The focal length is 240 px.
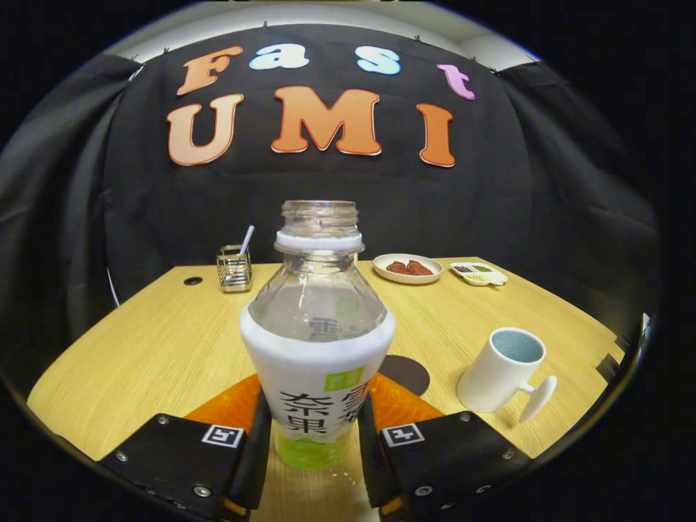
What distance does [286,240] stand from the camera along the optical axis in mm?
83

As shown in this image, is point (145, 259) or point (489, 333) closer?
point (489, 333)

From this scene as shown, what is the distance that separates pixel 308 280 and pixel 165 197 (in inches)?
31.99

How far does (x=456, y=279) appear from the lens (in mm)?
613

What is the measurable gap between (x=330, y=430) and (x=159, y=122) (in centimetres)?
101.0

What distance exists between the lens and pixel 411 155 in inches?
28.69

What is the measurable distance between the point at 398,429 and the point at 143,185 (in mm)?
939

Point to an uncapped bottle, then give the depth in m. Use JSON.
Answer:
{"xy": [317, 341], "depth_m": 0.073}

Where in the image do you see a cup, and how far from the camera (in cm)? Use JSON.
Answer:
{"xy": [502, 370], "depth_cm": 17.7}

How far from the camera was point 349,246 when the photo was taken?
0.085m

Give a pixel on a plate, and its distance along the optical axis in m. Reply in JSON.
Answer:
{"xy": [408, 268], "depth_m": 0.643}

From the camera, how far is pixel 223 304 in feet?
1.324

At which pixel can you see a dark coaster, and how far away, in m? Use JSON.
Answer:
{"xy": [409, 371], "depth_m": 0.275}

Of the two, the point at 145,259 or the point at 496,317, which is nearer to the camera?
the point at 496,317

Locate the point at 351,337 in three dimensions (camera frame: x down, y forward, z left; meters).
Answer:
(0.030, 0.077, -0.002)

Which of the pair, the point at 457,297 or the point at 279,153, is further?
the point at 279,153

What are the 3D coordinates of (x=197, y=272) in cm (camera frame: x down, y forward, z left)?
(3.3, 56.4, 41.4)

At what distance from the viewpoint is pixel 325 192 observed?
2.315 ft

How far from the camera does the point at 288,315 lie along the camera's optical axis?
0.078 metres

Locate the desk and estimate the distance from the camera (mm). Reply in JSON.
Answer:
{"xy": [157, 348], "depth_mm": 249}

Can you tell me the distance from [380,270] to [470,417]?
0.534m

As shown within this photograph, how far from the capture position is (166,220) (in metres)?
0.617
